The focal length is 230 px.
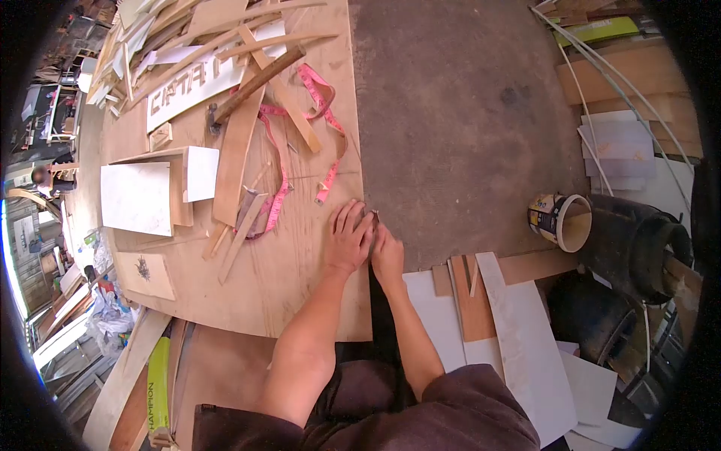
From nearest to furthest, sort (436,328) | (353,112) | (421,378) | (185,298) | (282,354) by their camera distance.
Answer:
(282,354)
(421,378)
(353,112)
(185,298)
(436,328)

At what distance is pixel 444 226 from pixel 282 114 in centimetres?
109.0

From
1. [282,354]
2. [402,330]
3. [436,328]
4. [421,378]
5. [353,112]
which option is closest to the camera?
[282,354]

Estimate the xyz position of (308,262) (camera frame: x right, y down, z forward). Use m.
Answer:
(-0.116, 0.107, 0.529)

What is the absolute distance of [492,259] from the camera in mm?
1198

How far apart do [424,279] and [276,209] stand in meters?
1.03

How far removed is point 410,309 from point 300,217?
1.008 feet

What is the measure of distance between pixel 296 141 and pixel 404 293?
1.316 feet

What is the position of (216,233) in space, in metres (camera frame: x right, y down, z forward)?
(-0.371, 0.043, 0.524)

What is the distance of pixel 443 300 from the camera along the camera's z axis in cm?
114.8

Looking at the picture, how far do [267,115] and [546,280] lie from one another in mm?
1605

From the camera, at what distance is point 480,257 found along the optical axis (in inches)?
48.26

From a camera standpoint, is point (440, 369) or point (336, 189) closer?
point (440, 369)

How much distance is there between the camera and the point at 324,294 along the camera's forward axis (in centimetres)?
35.3

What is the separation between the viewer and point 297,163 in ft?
1.60

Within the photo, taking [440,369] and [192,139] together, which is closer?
[440,369]

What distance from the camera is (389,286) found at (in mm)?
452

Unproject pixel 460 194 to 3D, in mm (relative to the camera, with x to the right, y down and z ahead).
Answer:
(605, -137, 1265)

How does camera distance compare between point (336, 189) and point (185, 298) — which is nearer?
point (336, 189)

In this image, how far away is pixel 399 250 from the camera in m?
0.48

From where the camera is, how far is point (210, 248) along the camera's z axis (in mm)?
540

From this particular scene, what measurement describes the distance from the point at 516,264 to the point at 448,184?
63.4 cm

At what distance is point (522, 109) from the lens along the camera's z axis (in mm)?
1164
